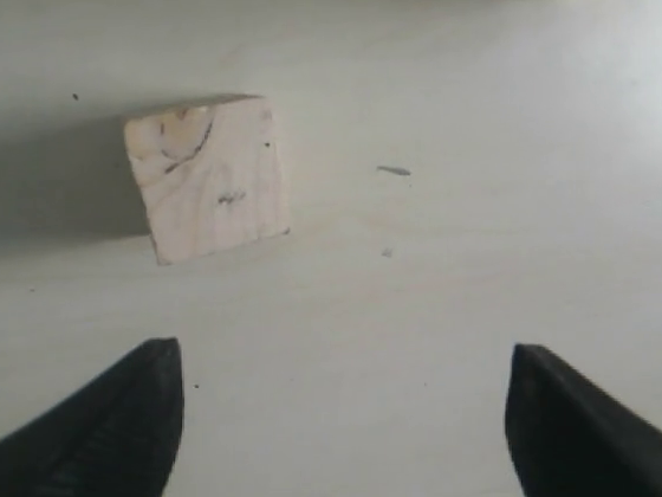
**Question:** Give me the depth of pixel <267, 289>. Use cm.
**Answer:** It's roughly 21.5 centimeters from the lens.

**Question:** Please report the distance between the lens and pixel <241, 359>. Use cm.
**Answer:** About 21.9 centimeters.

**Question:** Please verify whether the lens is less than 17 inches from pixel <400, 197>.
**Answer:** yes

